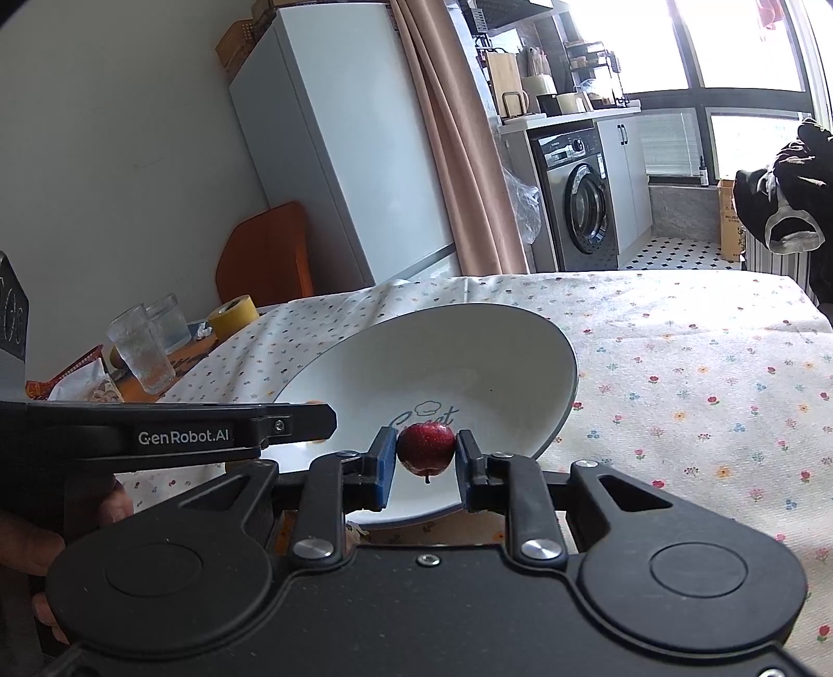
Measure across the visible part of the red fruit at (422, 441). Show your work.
Actual size ~ 1.9 cm
Edges: (410, 425), (444, 469)
Size in the image = sqrt((444 - 410)**2 + (469 - 425)**2) = 56 px
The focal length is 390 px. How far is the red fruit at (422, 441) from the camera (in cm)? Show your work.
Distance = focal length * actual size / size in the image = 390 * 1.9 / 56 = 13.2 cm
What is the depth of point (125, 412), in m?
0.09
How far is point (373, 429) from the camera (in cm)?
26.1
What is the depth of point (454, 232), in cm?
118.9
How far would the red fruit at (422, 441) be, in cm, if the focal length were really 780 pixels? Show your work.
Distance = focal length * actual size / size in the image = 780 * 1.9 / 56 = 26.5 cm
